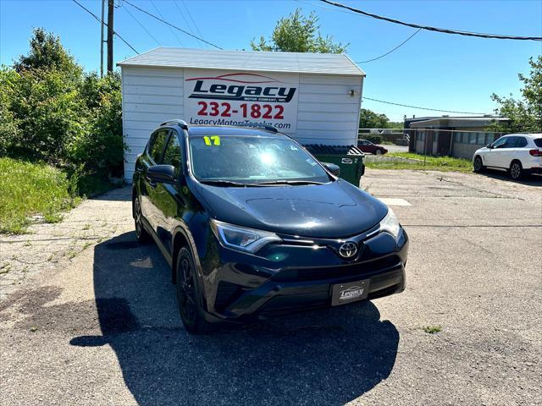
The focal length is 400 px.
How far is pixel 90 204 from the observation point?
804 cm

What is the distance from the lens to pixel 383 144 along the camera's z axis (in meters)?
55.5

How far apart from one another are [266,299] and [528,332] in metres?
2.38

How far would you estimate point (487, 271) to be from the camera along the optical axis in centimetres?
486

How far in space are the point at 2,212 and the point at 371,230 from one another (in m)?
6.12

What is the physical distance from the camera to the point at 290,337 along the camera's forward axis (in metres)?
3.22

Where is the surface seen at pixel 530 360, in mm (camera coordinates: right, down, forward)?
(1921, 1169, 2951)

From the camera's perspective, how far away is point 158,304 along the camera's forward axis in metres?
3.73

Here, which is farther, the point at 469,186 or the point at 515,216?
the point at 469,186

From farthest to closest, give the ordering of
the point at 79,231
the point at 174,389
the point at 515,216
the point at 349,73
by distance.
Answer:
the point at 349,73 → the point at 515,216 → the point at 79,231 → the point at 174,389

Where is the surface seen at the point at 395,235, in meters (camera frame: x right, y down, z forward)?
(0.96, 0.25, 3.08)

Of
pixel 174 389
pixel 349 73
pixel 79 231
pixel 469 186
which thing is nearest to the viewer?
pixel 174 389

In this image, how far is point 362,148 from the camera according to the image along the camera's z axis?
34.8 metres

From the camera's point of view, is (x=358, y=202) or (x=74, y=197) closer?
(x=358, y=202)

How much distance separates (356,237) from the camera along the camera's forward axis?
9.25 feet

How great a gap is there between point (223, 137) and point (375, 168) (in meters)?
15.0

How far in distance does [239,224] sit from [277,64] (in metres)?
9.17

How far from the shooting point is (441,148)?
1267 inches

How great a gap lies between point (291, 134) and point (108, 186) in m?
4.91

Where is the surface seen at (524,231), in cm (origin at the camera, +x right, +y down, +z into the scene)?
(433, 48, 680)

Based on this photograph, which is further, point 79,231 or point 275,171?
point 79,231

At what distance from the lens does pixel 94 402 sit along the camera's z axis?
2.42 m

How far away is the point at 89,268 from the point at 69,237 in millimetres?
1473
